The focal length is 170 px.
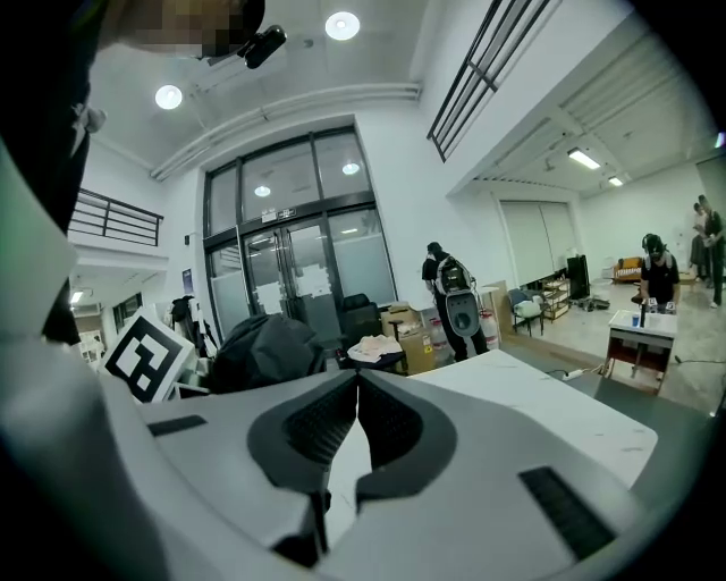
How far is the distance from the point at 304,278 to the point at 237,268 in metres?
1.374

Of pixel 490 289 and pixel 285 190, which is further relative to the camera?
pixel 285 190

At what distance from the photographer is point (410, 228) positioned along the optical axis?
2.575 meters

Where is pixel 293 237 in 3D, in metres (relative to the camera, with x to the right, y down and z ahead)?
(-1.195, -0.874, 2.801)

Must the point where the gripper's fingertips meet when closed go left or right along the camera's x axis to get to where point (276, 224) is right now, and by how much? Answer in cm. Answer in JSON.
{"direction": "left", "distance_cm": 150.3}

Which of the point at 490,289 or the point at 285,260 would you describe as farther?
the point at 285,260

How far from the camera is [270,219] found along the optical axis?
2.666 metres

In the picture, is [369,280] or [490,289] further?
[369,280]

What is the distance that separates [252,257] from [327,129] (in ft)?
9.847

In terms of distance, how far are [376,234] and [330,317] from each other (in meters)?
1.612

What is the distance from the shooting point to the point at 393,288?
112.61 inches

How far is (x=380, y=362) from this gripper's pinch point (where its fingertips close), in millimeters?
1518

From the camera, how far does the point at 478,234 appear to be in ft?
8.488

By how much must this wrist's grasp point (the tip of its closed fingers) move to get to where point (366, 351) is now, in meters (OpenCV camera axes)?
(0.055, 0.568, 1.514)

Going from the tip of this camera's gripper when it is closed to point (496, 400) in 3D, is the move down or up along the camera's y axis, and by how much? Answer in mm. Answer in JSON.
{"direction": "down", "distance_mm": 282}

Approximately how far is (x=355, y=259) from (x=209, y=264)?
9.705 ft

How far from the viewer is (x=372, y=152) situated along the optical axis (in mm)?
2550

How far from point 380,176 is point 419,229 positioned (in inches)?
43.73

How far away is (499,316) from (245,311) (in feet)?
15.155

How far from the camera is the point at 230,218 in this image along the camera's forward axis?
2816 mm

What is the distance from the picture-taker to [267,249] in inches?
109.54

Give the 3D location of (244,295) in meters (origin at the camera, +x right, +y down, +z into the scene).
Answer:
(-2.164, 0.141, 2.798)

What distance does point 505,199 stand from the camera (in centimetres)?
260.6

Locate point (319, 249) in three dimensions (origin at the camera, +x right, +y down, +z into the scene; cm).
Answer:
(-72.3, -65.9, 281.7)

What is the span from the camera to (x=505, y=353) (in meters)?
0.591
